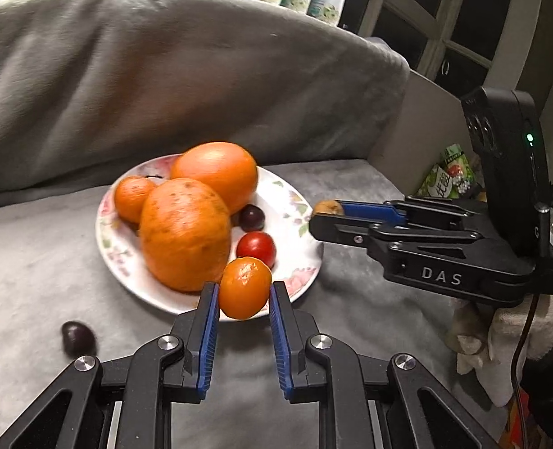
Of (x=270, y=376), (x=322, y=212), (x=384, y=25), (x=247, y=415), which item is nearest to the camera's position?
(x=247, y=415)

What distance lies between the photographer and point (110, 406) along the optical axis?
0.193 feet

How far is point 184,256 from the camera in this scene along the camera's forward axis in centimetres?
14.2

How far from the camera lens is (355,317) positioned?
214mm

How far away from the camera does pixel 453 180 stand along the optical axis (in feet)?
2.019

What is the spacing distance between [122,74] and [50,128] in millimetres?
79

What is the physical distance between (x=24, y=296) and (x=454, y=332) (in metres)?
0.303

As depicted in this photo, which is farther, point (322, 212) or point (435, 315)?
point (435, 315)

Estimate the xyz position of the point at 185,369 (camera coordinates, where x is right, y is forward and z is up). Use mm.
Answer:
(-25, 70, -42)

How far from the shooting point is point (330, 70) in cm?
29.5

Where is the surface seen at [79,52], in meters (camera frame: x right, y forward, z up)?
(-0.147, 0.141, 0.134)

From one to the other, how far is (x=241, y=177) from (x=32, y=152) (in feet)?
0.633

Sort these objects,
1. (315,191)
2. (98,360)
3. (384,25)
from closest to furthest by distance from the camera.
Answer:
(98,360) → (315,191) → (384,25)

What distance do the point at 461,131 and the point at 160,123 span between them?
770 millimetres

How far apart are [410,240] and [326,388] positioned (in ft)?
0.337

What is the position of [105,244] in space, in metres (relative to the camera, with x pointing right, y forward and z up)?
(-0.113, 0.159, -0.014)

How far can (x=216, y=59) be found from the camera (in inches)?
8.58

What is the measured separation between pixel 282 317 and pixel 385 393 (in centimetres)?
4.5

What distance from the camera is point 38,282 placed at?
143mm

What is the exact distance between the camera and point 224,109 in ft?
0.861

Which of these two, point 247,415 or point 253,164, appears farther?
point 253,164

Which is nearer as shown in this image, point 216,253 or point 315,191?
point 216,253

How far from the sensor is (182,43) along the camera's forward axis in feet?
0.626
